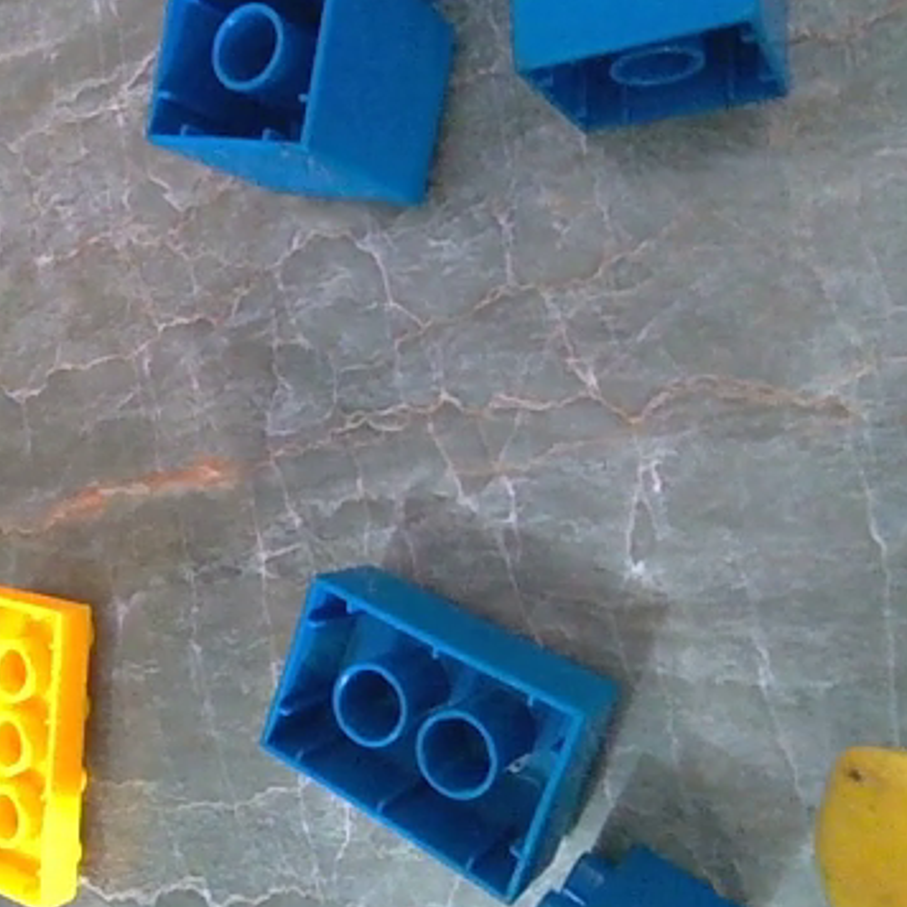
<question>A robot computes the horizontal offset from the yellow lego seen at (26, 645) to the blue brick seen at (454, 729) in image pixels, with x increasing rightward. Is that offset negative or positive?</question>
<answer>positive</answer>
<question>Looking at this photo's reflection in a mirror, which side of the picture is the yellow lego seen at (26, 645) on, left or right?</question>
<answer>right</answer>
